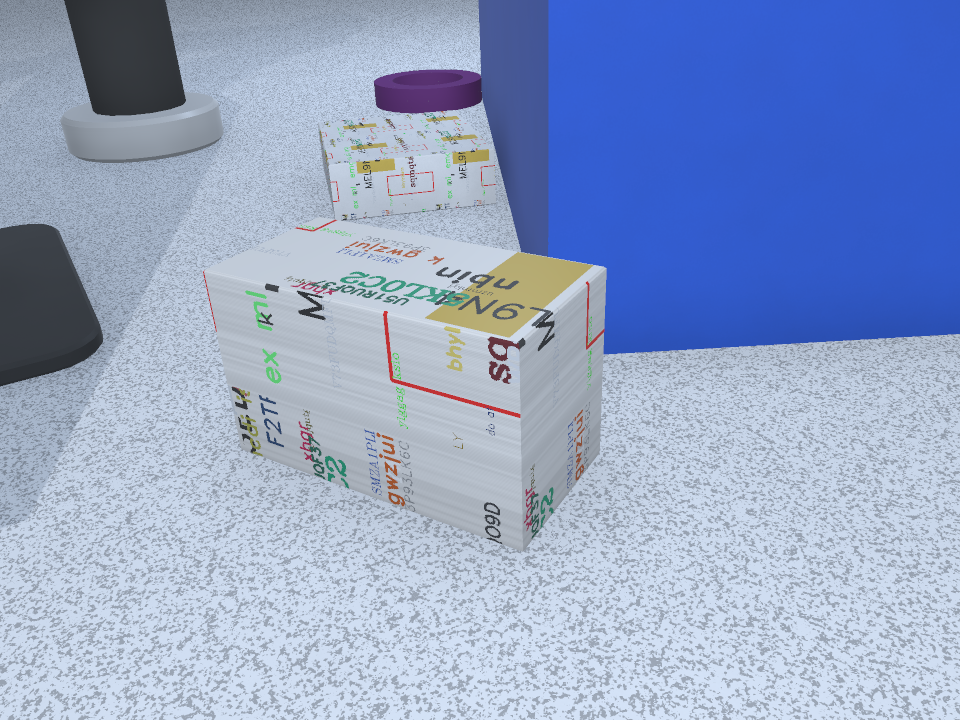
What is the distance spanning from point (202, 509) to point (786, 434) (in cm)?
21.9

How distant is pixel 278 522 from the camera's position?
0.926 feet

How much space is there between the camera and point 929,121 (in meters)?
0.333

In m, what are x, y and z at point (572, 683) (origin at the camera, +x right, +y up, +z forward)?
(0.025, -0.086, 0.219)

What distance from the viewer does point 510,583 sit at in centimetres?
25.2

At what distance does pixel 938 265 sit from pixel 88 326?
398 mm

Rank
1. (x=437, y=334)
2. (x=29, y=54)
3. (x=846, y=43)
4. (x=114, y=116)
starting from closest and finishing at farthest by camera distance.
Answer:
(x=437, y=334) → (x=846, y=43) → (x=114, y=116) → (x=29, y=54)

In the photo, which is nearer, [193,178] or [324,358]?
[324,358]

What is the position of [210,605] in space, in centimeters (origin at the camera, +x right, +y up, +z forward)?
(-8.2, -7.4, 24.9)

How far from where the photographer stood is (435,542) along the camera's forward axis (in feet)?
0.886

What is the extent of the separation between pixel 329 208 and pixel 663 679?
0.440 meters

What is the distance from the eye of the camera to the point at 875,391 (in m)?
0.341

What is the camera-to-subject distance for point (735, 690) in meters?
0.215

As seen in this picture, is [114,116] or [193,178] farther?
[114,116]

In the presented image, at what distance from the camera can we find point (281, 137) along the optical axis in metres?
0.776

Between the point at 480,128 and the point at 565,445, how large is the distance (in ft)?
1.835

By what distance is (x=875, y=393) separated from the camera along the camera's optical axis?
1.115 ft

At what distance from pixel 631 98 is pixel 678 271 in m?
0.079

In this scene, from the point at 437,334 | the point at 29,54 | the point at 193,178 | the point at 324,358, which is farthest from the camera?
the point at 29,54

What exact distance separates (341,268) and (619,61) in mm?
136

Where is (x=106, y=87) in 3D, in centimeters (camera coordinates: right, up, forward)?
(-32.3, 23.6, 71.1)

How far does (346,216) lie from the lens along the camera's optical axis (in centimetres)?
55.6

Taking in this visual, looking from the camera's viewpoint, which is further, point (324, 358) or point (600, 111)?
point (600, 111)
